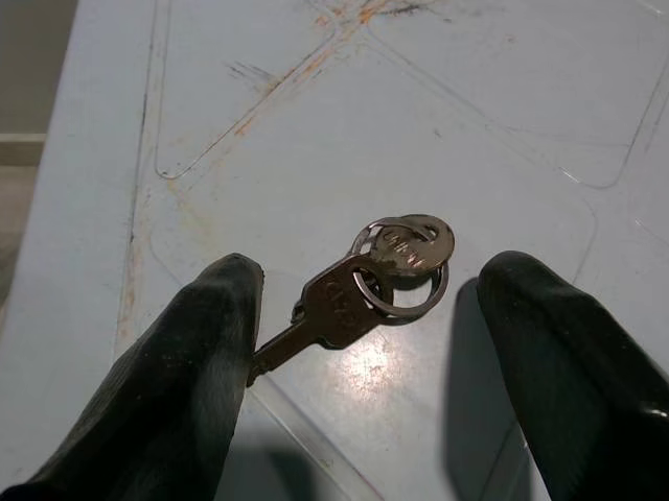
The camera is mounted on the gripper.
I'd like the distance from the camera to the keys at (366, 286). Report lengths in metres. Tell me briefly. The camera is separated from the keys at (366, 286) by 0.104 m.
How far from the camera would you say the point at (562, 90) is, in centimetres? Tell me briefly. The camera sees the point at (562, 90) at a depth of 14.8 cm.
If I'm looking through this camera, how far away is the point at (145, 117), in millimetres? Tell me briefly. Relative to the camera, the point at (145, 117) sits at a depth of 124 mm.
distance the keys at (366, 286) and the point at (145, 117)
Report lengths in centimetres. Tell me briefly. From the keys at (366, 286) to the point at (145, 117) it is 8.2 cm.
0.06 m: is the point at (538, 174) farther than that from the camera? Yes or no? Yes
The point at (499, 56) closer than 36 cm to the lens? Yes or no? Yes
